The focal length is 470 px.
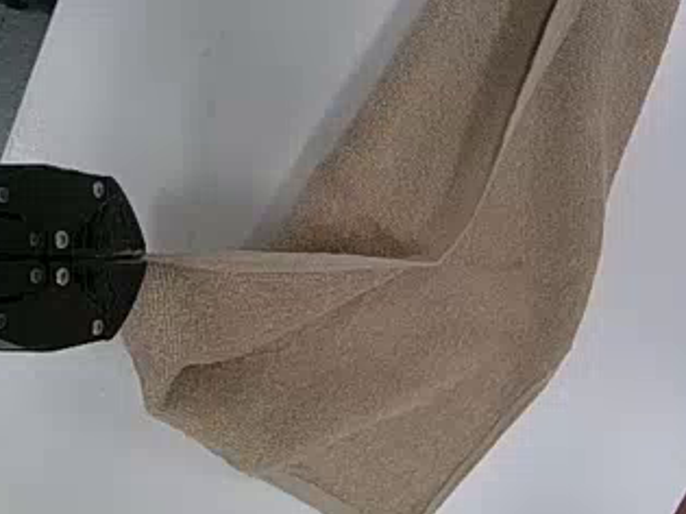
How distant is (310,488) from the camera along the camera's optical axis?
0.32m

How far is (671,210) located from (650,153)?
5.1cm

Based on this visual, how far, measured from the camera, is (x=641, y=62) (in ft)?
1.06

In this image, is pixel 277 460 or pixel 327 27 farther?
pixel 277 460

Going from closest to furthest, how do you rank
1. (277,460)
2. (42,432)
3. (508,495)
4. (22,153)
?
1. (22,153)
2. (42,432)
3. (277,460)
4. (508,495)

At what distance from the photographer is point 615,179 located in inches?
13.50

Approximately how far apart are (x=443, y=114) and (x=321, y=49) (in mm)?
81

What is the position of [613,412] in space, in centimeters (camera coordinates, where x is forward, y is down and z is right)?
(40.1, 12.6, 21.8)

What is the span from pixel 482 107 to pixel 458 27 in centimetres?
4.8

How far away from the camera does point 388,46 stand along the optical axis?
266 mm

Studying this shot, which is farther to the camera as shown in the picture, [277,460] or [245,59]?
[277,460]

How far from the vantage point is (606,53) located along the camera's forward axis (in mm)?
302

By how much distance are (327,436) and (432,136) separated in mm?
194

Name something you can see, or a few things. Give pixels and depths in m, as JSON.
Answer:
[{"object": "towel", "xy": [423, 364], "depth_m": 0.314}]

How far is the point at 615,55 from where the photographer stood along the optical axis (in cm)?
31.1

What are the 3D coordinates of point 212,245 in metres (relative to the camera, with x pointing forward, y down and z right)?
(0.258, -0.007, -0.073)

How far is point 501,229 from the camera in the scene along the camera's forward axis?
318 mm

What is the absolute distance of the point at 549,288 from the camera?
0.34m
